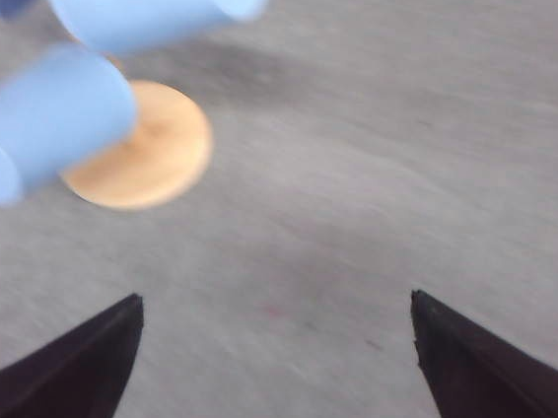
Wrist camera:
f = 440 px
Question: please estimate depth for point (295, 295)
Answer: Roughly 0.397 meters.

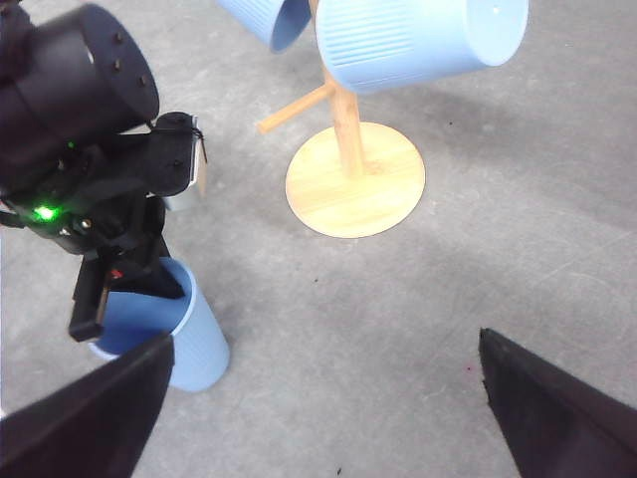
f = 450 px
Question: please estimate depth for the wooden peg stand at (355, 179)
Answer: Roughly 0.481 meters.

